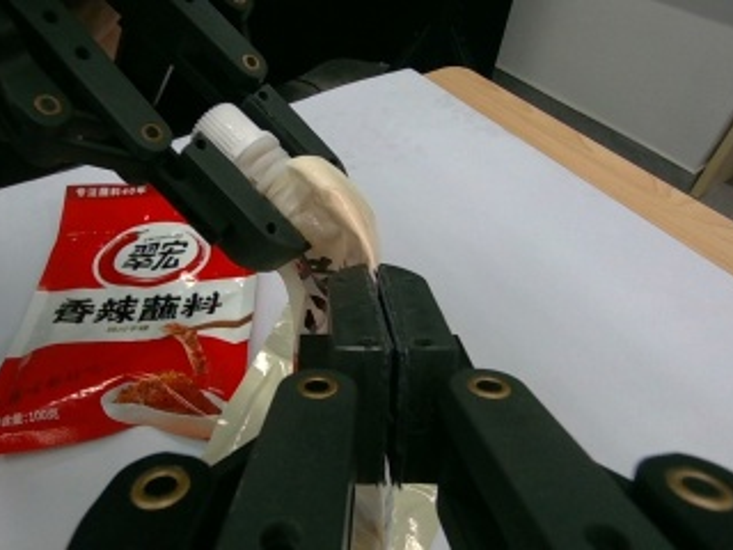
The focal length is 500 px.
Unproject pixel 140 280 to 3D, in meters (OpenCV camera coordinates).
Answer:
(-0.161, 0.004, 0.344)

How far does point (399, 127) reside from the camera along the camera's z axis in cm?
49.9

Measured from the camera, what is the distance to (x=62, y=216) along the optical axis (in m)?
0.386

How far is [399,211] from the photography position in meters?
0.411

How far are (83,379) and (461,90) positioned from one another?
49.6 centimetres

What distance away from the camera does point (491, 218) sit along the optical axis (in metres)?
0.409

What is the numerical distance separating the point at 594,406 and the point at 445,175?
0.753 feet

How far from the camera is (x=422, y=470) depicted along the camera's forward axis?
0.083 m

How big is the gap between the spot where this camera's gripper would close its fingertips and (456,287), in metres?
0.254

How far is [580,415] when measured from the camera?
29.6cm

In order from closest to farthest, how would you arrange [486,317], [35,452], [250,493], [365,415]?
[250,493], [365,415], [35,452], [486,317]

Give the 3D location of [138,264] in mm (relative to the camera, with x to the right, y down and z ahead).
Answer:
(-168, -8, 355)

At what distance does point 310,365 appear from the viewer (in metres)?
0.087

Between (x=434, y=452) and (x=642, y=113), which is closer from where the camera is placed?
(x=434, y=452)

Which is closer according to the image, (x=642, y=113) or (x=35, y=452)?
(x=35, y=452)

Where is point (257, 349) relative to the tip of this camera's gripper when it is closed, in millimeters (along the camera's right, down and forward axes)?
(-70, 41, 202)

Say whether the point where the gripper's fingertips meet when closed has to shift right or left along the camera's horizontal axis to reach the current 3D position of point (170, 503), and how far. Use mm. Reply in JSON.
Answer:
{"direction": "left", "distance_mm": 21}

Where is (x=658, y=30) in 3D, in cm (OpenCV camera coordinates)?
(73.9, -62.1, 131.7)

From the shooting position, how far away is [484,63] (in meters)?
1.606

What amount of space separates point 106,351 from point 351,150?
28.3 cm

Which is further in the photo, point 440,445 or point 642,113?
point 642,113

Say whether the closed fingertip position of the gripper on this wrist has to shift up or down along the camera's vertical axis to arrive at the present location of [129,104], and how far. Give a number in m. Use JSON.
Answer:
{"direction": "up", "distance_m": 0.049}

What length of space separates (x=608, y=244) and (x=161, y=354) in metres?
0.331

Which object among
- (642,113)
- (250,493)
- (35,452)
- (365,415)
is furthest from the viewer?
(642,113)

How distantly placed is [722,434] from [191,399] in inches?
11.72

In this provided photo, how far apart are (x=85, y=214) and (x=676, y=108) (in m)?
1.481

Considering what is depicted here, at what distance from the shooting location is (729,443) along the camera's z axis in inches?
11.39
